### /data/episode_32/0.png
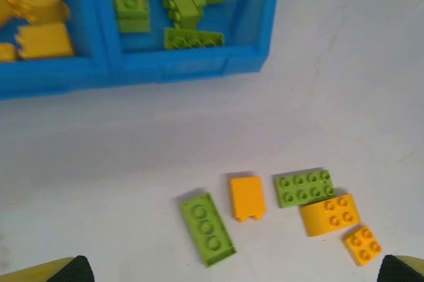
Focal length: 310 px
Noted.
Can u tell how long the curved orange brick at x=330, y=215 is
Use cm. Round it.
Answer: 6 centimetres
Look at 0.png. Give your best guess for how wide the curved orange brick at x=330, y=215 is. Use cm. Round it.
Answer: 3 centimetres
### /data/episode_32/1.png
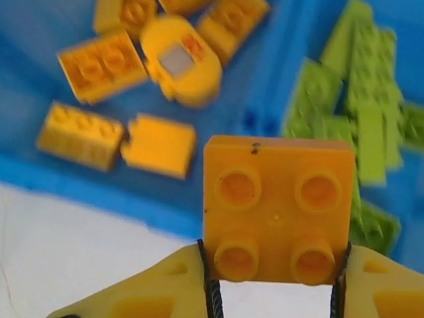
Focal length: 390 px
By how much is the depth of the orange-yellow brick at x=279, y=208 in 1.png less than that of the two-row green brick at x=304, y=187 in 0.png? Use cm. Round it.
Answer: 24 centimetres
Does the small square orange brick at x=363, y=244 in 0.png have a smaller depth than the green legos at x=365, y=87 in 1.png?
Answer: nope
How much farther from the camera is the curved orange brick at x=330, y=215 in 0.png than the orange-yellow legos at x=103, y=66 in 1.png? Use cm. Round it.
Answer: 5 centimetres
